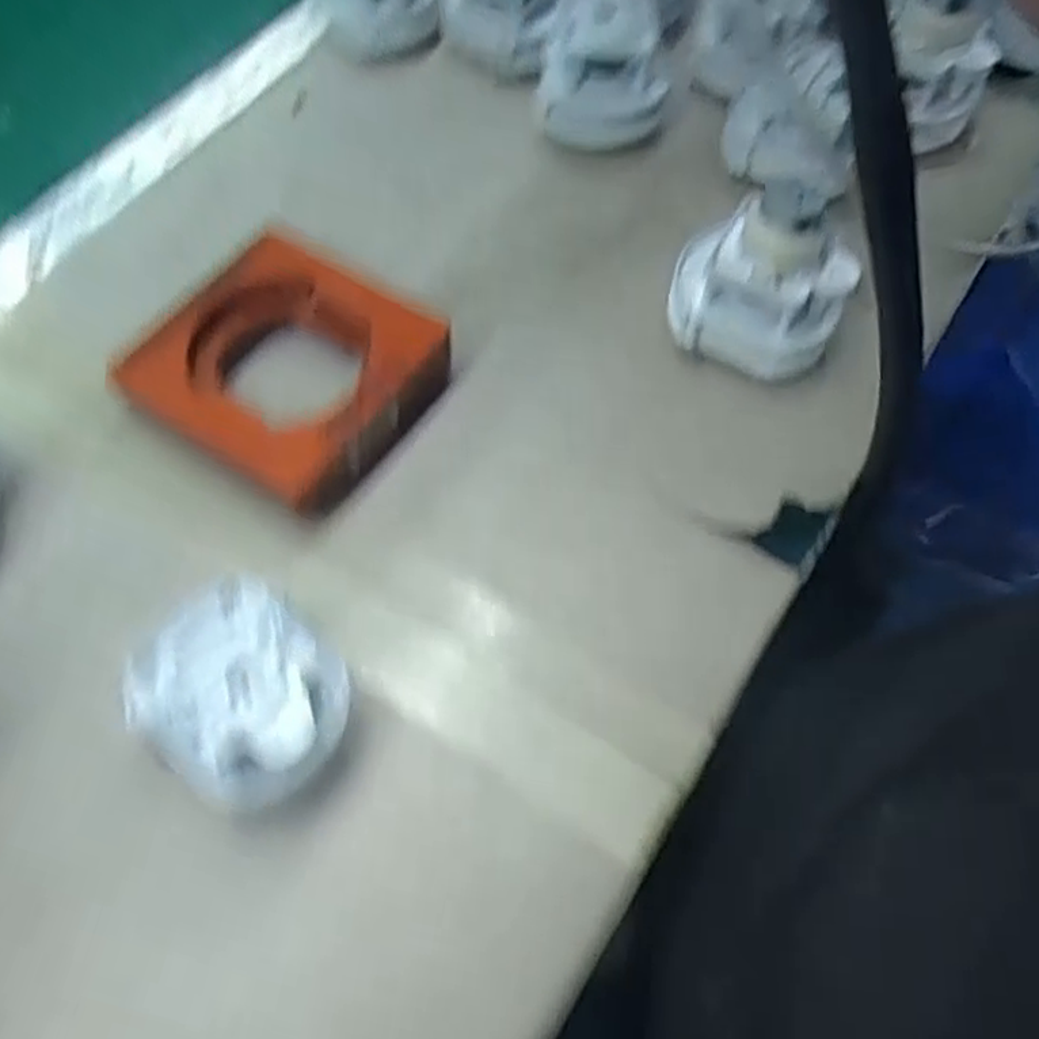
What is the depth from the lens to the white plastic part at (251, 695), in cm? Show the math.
Edge pixels: (165, 622), (318, 776)
Actual size across the view ≈ 7.0 cm
Size in pixels = √((318 - 165)² + (776 - 622)²) = 217 px
Focal length ≈ 970 px
Depth = focal length · actual size / size in pixels = 970 · 7.0 / 217 = 31.3 cm
